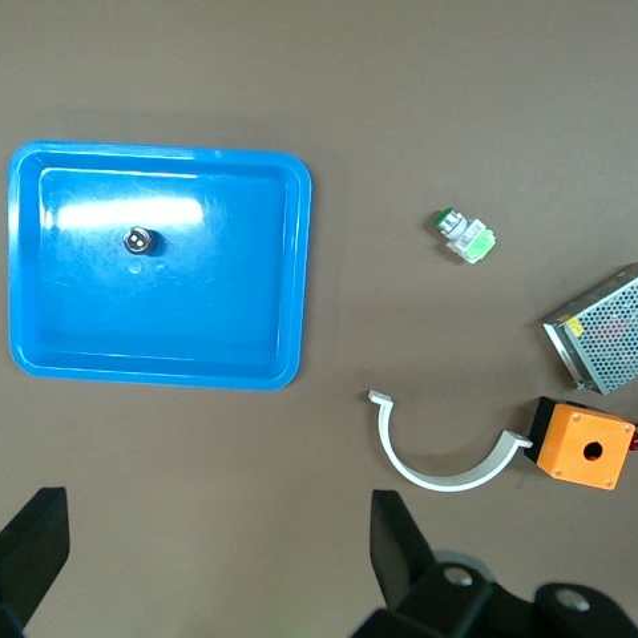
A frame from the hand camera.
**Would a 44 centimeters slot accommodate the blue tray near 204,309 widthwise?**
Yes.

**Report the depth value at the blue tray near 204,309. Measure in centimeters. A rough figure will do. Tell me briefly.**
The blue tray near 204,309 appears at a camera distance of 61 centimeters.

